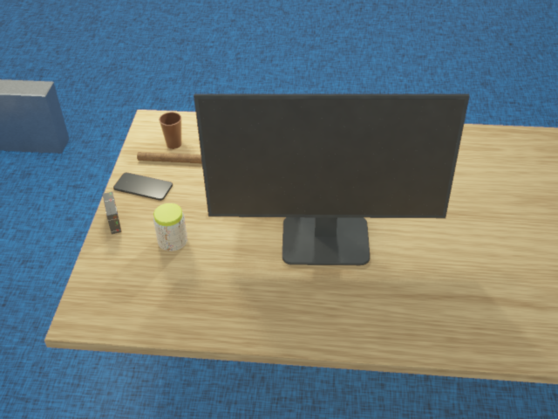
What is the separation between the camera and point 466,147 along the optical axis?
83.21 inches

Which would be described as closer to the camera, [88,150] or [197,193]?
[197,193]

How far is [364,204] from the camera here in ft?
5.749

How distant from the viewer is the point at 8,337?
2609 millimetres

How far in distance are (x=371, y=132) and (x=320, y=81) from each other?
86.92 inches

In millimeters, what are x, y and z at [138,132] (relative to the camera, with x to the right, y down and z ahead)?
(-428, -235, 2197)

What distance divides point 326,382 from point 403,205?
0.926m

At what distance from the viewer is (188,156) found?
2069mm

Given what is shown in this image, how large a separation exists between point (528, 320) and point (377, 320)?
34.5cm

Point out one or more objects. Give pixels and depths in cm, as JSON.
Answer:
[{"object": "monitor", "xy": [329, 163], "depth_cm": 166.6}, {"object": "box", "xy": [112, 213], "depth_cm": 184.1}]

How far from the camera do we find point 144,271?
1789 mm

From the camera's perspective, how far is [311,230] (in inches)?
73.38

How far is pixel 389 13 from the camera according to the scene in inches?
167.35

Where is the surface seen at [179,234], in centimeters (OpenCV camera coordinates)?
(-24.9, 6.2, 180.0)

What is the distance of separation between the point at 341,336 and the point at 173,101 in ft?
7.482

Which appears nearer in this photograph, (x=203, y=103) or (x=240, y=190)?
(x=203, y=103)

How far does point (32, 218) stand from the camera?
3.054 m

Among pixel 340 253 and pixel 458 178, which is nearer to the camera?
pixel 340 253
